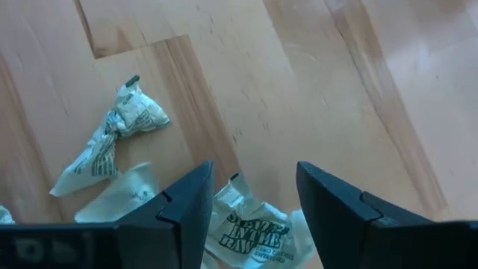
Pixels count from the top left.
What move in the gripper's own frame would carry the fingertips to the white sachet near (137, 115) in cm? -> left 5.0 / up 2.9 / back 0.4
